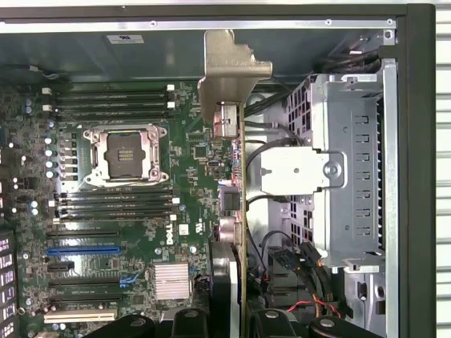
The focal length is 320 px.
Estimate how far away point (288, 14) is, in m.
0.24
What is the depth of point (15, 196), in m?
0.38
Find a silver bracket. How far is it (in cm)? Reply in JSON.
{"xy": [234, 71], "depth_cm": 11.9}
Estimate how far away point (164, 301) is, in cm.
39.8
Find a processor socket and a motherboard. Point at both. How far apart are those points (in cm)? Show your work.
Processor socket: at (126, 151), depth ~ 38.7 cm
Motherboard: at (118, 167), depth ~ 38.8 cm
Offset in the image plane ~ 2.2 cm
Depth offset = 38.8 - 38.7 = 0.1 cm
Total distance = sqrt(offset in the image plane**2 + depth offset**2) = sqrt(2.2**2 + 0.1**2) = 2.2 cm
